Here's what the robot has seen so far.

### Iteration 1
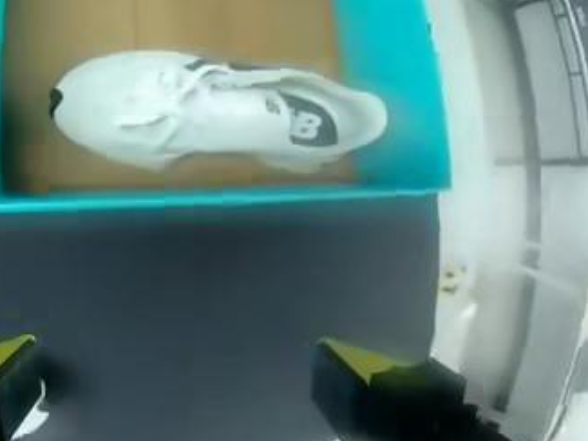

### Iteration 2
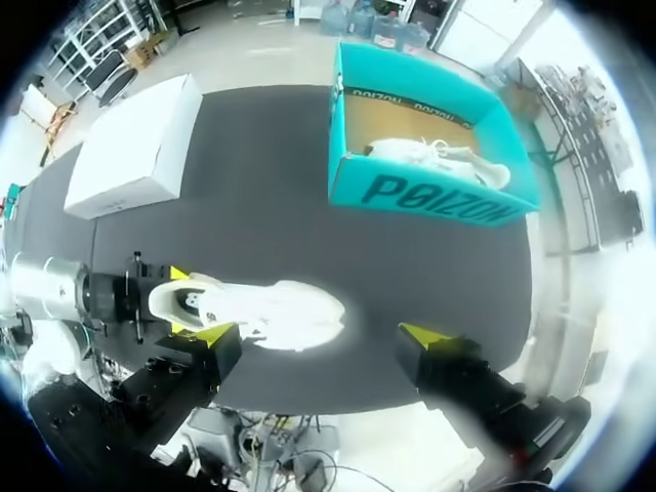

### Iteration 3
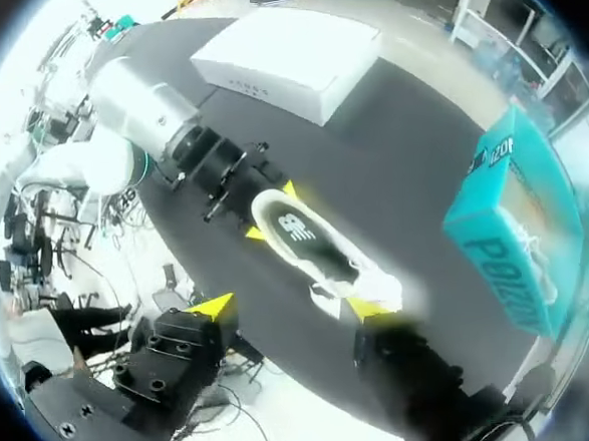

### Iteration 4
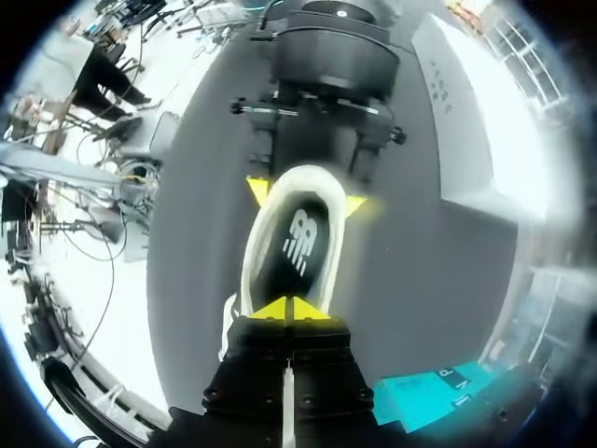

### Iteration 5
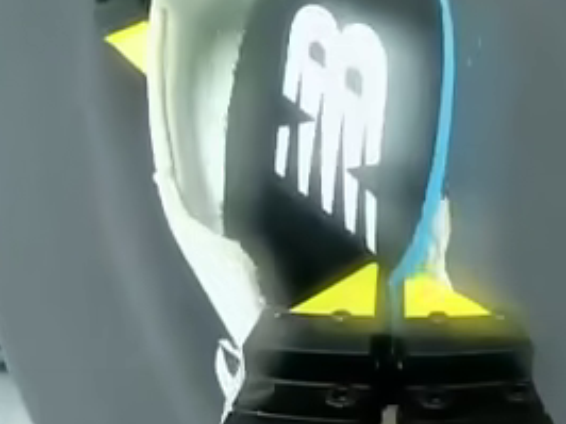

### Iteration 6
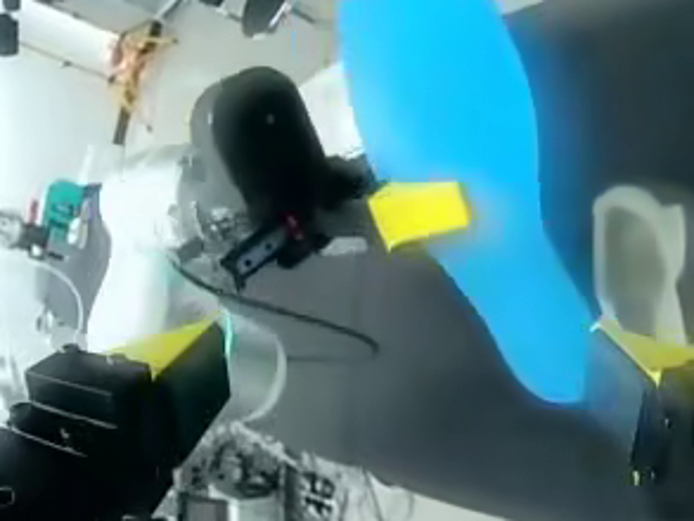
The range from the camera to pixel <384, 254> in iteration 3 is 338 millimetres.
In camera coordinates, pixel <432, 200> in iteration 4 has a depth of 223 millimetres.
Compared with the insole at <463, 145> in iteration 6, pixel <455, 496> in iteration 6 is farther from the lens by 433 millimetres.
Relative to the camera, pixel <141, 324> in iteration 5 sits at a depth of 228 millimetres.
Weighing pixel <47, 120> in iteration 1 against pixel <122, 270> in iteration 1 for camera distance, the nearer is pixel <47, 120> in iteration 1.
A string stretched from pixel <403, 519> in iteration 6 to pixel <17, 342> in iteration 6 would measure 3553 millimetres.
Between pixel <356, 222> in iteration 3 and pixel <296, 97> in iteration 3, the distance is 251 millimetres.
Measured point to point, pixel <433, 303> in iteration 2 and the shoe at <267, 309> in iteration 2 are 301 millimetres apart.
